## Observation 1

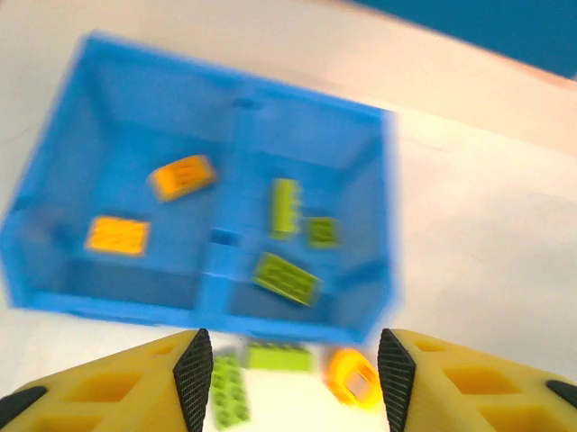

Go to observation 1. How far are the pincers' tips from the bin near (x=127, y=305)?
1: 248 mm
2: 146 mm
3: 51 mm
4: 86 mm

1

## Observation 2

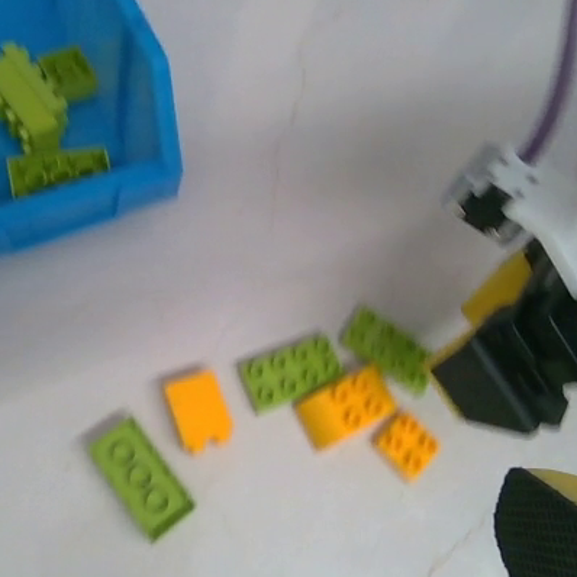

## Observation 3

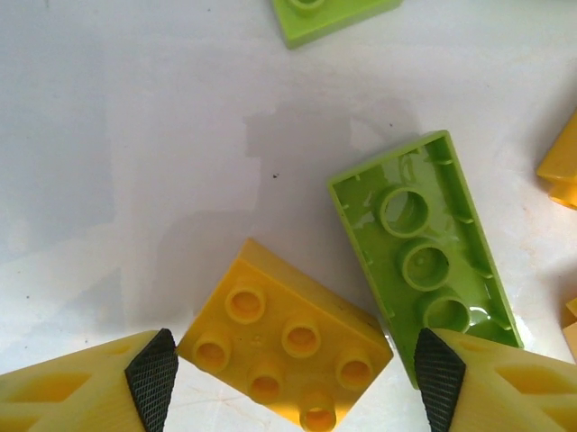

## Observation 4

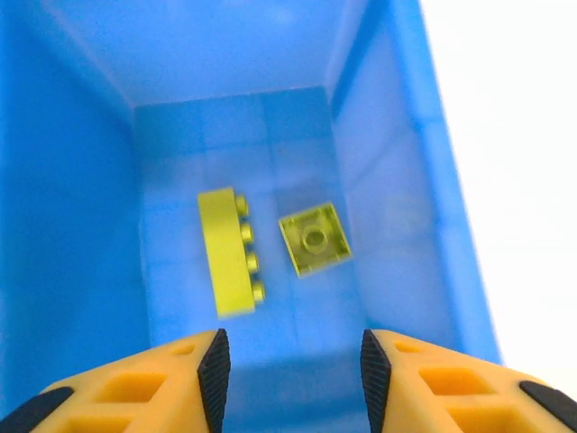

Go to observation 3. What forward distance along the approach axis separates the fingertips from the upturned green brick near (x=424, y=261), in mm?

10 mm

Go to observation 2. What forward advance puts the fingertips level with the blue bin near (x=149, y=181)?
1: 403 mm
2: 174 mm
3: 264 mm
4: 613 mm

3

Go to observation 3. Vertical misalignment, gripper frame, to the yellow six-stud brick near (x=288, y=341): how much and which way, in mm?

6 mm up

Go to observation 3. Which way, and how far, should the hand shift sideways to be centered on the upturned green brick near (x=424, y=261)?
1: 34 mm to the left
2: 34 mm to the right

2

